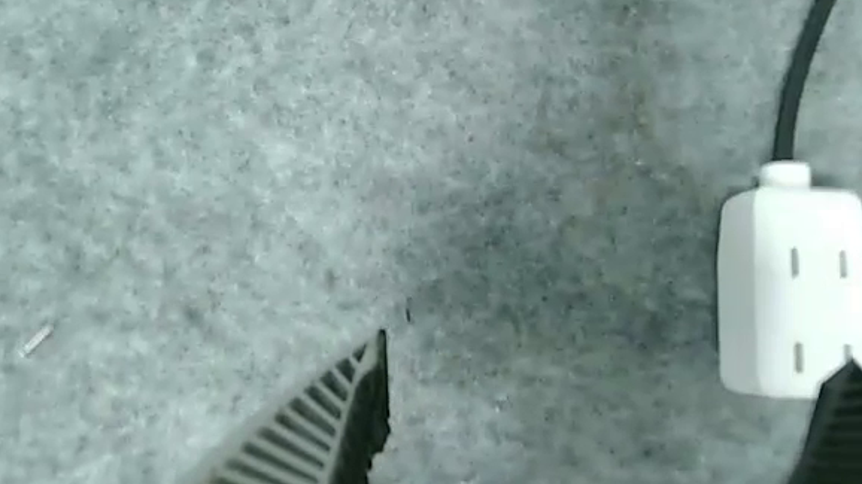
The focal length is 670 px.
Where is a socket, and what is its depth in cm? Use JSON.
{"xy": [795, 307], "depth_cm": 15.4}
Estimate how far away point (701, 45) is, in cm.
17.4
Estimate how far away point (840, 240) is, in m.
0.155
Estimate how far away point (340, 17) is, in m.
0.166
